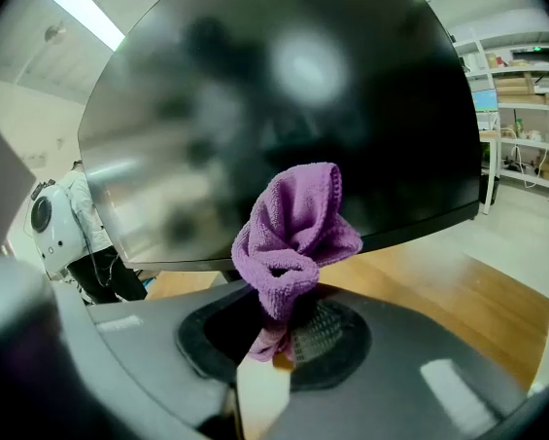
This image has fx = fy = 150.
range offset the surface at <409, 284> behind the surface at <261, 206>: 0.087 m
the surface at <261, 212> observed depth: 0.097 m
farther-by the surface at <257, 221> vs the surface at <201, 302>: 0.023 m
